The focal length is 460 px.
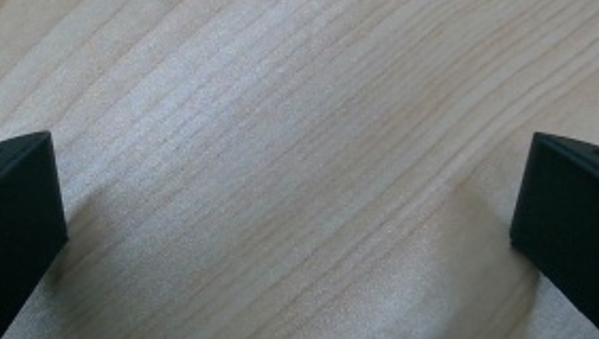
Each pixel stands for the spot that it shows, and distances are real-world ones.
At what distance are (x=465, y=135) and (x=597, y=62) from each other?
0.138ft

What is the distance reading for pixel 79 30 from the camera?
0.361ft

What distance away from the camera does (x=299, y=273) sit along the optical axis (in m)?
0.094

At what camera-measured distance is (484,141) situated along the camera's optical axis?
110 millimetres

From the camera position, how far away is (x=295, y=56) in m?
0.113

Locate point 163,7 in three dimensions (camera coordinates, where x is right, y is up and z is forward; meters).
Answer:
(-0.035, 0.042, 0.115)

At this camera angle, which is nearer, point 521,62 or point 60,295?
point 60,295

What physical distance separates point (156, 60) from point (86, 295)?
2.20 inches

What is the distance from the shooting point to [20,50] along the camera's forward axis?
106 mm

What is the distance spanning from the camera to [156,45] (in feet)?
0.362

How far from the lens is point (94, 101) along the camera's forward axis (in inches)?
4.07

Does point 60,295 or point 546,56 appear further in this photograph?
point 546,56

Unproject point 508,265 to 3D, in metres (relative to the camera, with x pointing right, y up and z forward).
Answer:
(0.042, -0.019, 0.100)

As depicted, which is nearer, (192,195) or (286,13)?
(192,195)

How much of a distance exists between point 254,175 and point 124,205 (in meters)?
0.028

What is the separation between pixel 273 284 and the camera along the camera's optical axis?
9.3 cm

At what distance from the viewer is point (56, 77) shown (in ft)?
0.343

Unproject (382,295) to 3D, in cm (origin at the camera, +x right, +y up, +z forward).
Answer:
(1.6, -2.5, 9.5)

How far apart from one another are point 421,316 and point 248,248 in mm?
36

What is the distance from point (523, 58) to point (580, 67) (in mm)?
14

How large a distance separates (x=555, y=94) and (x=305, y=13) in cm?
6.3
